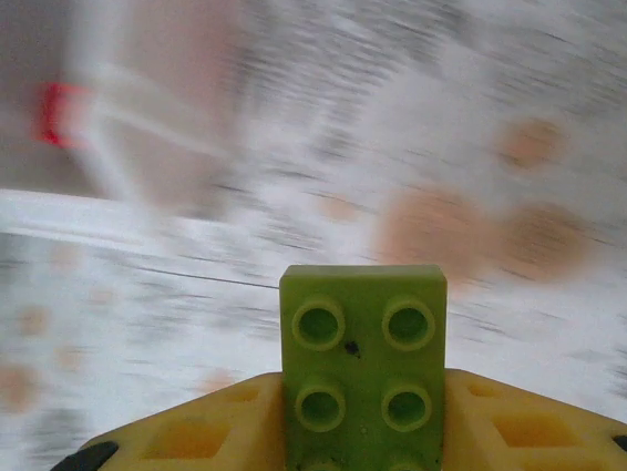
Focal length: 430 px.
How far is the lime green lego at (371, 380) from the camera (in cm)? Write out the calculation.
Physical size ≈ 3.1 cm
Edges: (283, 380), (443, 380)
Apparent size = 443 − 283 = 160 px
Depth = focal length × physical size / apparent size = 430 × 3.1 / 160 = 8.3 cm
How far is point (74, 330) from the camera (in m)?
0.243
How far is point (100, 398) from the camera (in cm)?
23.1
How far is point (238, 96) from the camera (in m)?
0.223
